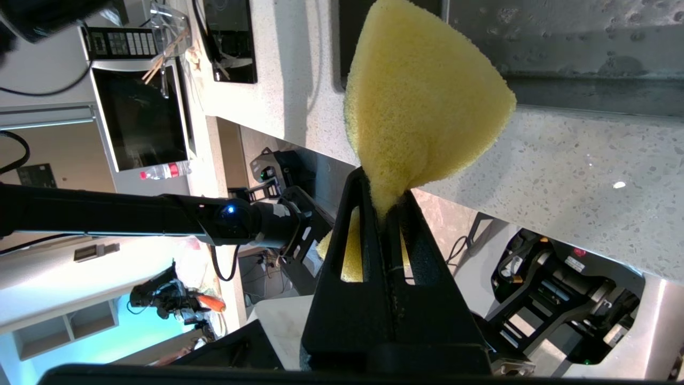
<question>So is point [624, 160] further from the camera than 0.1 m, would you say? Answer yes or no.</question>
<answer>yes</answer>
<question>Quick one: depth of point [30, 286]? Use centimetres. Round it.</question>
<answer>279 cm</answer>
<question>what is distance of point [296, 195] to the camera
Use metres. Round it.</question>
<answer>0.71 m</answer>
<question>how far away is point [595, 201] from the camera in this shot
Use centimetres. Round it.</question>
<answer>25 cm</answer>
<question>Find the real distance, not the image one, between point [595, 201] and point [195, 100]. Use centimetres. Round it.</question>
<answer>125 cm</answer>
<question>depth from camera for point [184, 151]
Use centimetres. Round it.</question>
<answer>141 cm</answer>
